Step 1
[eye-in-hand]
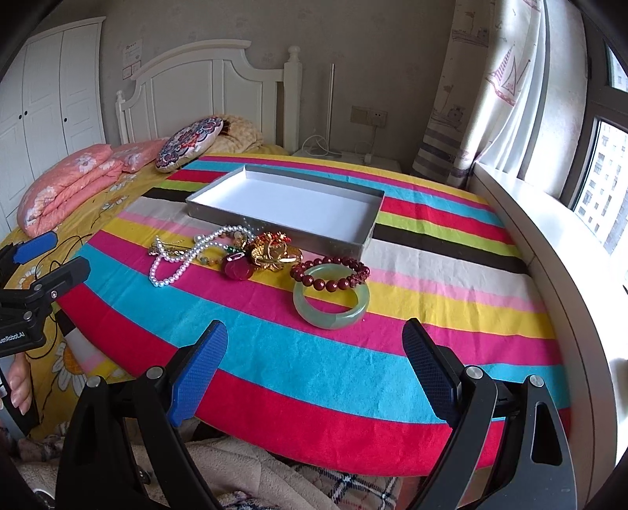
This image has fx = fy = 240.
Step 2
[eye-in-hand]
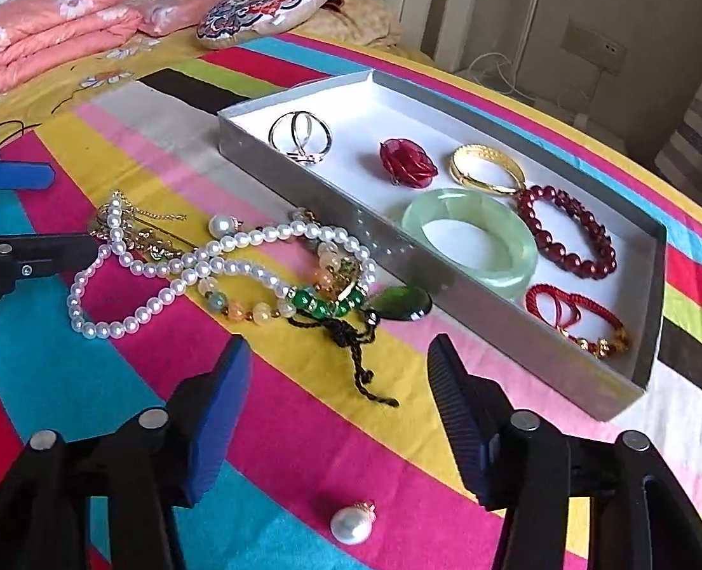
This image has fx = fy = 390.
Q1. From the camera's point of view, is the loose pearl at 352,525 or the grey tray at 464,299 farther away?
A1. the grey tray

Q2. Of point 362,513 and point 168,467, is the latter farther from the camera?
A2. no

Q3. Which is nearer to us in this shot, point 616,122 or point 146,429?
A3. point 146,429

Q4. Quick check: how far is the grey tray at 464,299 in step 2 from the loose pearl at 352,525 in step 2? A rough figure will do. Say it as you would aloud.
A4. eleven centimetres

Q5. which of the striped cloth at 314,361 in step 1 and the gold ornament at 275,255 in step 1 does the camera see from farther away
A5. the gold ornament

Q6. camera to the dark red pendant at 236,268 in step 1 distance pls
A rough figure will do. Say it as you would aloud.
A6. twenty-six centimetres

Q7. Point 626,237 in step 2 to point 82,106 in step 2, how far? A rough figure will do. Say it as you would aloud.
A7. fifty centimetres

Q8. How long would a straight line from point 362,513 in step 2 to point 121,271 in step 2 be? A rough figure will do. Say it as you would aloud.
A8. sixteen centimetres

